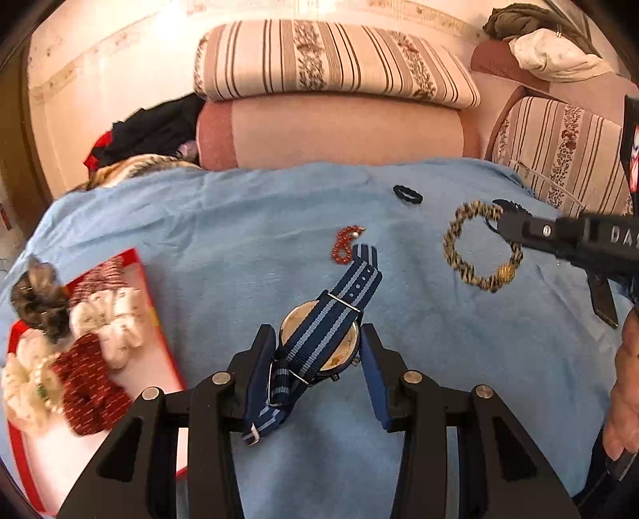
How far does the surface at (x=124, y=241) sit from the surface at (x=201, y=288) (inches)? 8 inches
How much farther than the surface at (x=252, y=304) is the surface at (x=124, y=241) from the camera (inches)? 3 inches
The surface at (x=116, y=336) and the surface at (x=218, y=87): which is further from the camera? The surface at (x=218, y=87)
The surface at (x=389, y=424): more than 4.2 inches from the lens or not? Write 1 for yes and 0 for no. 0
